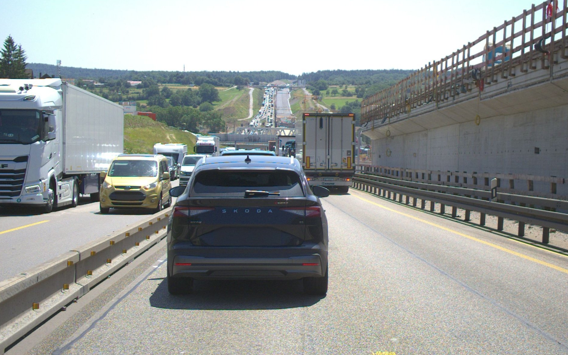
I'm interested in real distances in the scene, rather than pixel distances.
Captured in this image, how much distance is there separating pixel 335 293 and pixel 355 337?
2298mm

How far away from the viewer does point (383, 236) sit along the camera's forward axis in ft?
70.5

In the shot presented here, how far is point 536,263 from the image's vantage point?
16.3 metres

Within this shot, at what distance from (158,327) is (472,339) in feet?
9.33

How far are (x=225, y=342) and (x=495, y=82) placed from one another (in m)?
30.8

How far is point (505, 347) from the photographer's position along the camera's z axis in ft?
28.3

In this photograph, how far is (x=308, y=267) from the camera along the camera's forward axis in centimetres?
1066

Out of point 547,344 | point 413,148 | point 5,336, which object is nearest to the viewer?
point 5,336

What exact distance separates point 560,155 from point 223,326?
25612 millimetres

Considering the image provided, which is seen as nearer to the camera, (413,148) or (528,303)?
(528,303)

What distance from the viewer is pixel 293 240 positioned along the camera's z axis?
1072 cm

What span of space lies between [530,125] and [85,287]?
28123 mm

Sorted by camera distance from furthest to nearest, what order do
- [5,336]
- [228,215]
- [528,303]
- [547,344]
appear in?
1. [528,303]
2. [228,215]
3. [547,344]
4. [5,336]

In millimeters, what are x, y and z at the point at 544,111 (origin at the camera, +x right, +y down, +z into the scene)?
(8889, -2228, 35347)

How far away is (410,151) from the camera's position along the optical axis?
234 feet

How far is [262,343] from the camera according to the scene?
8.68 m

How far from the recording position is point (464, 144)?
50881 mm

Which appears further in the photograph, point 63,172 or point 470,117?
point 470,117

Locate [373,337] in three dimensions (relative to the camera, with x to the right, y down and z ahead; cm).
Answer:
(79, 140, 910)

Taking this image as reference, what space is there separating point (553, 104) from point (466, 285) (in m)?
22.0

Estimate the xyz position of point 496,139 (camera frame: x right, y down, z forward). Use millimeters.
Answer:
(8938, -1566, 43467)

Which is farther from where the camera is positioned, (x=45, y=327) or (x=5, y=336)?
(x=45, y=327)

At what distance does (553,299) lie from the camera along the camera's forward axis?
11769 millimetres
